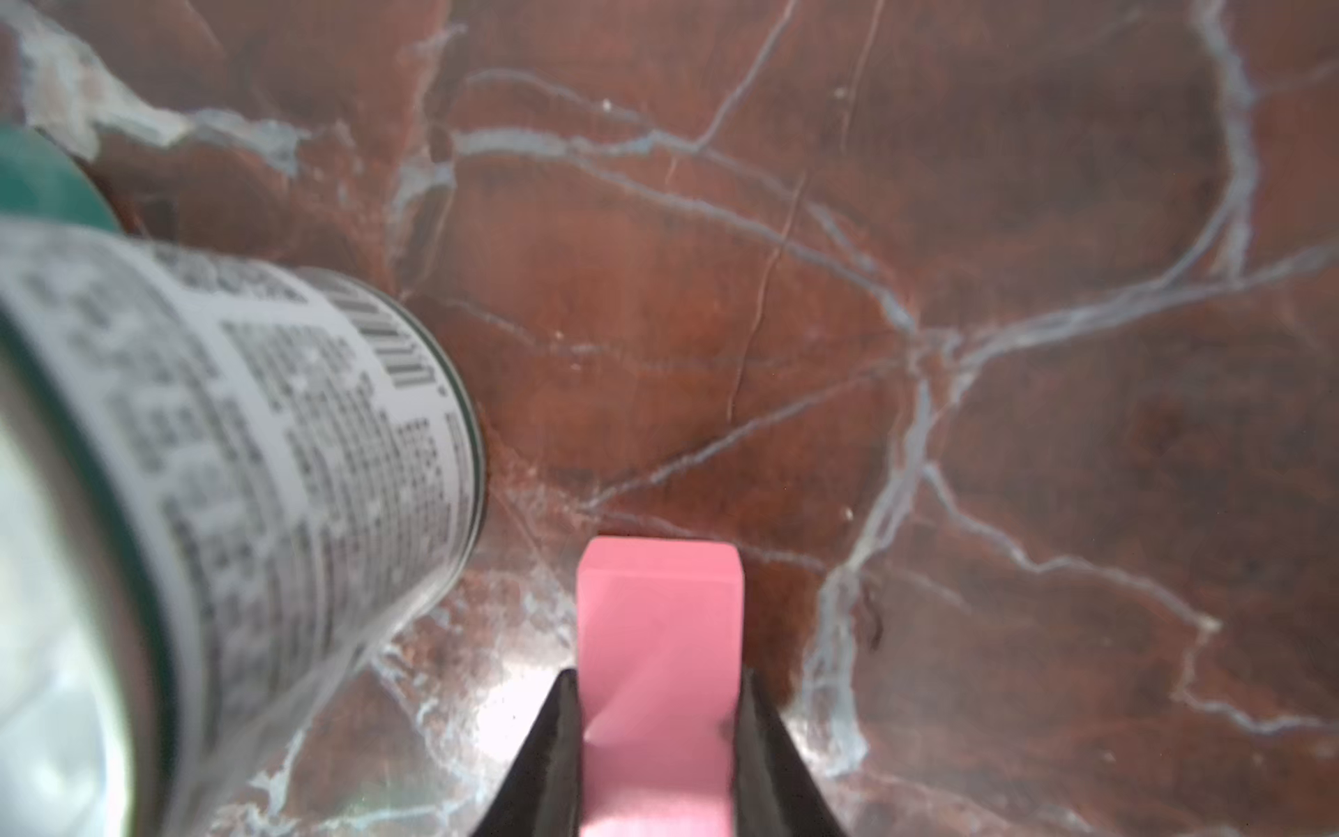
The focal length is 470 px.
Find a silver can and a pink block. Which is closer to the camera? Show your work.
Silver can: at (244, 448), depth ≈ 4.8 cm
Pink block: at (657, 591), depth ≈ 8.0 cm
Depths: 4.8 < 8.0
Closer: silver can
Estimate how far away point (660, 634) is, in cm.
8.1
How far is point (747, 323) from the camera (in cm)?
8.7
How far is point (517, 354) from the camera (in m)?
0.093
